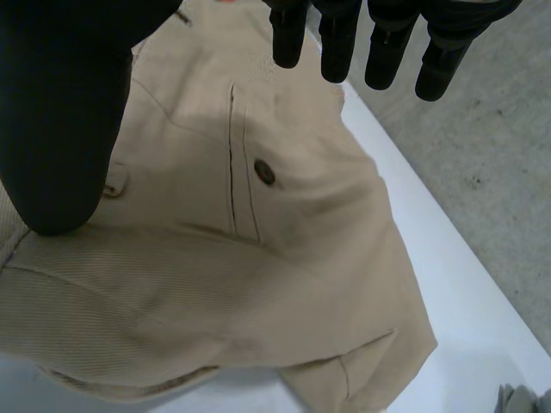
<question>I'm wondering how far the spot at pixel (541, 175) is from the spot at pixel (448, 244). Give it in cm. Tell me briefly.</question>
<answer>About 18.6 centimetres apart.</answer>
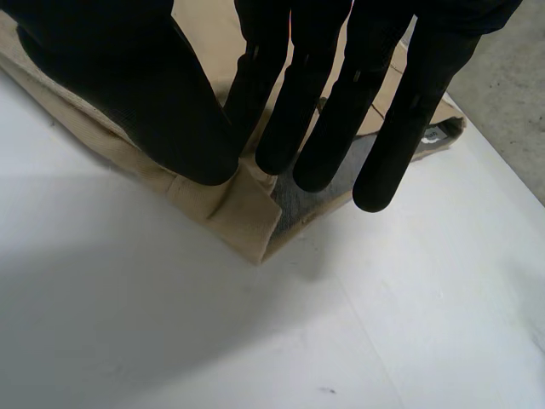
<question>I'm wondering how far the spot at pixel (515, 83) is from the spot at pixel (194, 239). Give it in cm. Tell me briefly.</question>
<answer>About 63.5 centimetres apart.</answer>
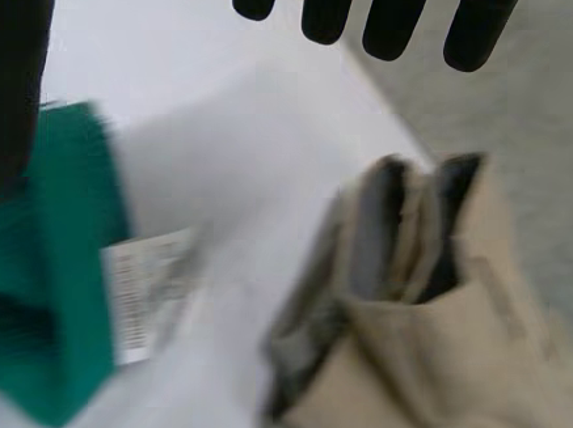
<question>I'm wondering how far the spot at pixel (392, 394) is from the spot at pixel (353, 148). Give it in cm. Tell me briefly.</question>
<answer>About 29.3 centimetres apart.</answer>
